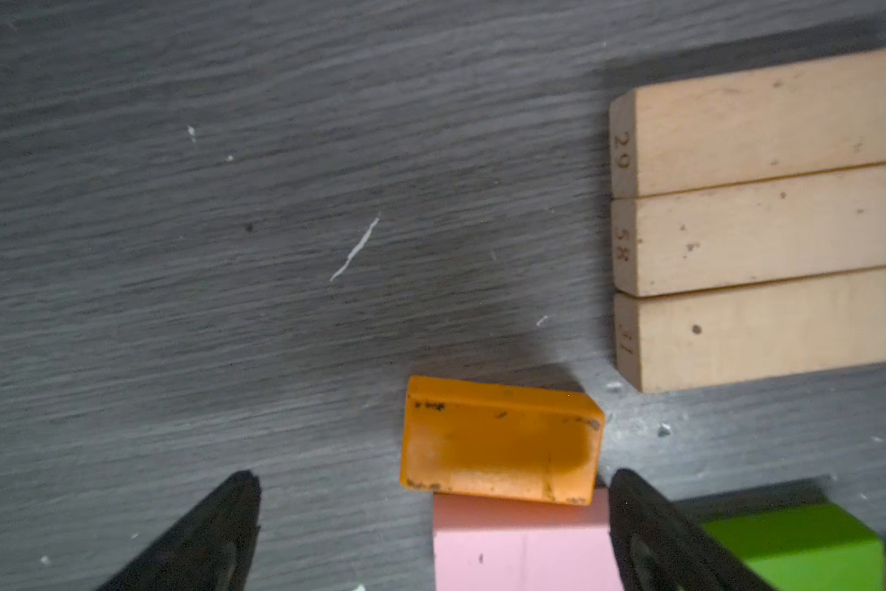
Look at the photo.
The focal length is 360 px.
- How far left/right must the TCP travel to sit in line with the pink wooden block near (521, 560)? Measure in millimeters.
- Should be 29 millimeters to the right.
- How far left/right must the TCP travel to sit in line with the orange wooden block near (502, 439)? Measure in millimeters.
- Should be 22 millimeters to the right.
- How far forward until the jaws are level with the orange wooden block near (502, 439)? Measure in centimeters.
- Roughly 1.4 centimeters.
